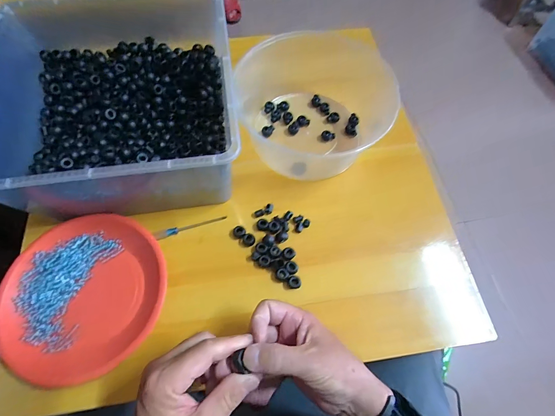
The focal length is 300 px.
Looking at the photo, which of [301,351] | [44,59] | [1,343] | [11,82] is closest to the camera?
[301,351]

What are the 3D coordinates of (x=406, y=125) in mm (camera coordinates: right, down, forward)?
(207, -132, 482)

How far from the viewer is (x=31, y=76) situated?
0.425 metres

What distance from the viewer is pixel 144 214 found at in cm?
42.6

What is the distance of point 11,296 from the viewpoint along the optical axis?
36.5 cm

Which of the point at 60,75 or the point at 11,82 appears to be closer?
the point at 11,82

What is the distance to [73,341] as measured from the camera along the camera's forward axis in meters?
0.364

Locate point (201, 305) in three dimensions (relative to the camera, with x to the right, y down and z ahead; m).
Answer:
(-0.099, 0.126, 0.390)

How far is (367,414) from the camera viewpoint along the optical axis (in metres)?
0.275

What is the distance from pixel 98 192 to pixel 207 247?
0.169 metres

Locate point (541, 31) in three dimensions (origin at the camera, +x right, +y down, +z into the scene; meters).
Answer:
(1.046, -0.698, 1.192)

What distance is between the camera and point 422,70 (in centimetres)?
162.3

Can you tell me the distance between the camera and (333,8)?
1439 millimetres

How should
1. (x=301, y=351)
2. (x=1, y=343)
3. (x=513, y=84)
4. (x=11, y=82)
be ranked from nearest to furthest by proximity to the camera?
(x=301, y=351) < (x=1, y=343) < (x=11, y=82) < (x=513, y=84)

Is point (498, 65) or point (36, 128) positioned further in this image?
point (498, 65)

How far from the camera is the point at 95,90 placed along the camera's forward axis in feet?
1.504

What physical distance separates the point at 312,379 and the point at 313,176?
0.287 m

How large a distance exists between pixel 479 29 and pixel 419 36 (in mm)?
265

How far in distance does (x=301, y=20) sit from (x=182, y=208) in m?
1.368

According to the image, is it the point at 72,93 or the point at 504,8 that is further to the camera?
the point at 504,8

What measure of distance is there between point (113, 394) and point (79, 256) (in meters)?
0.173

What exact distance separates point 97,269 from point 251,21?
132.0cm

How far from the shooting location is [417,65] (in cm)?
162.0
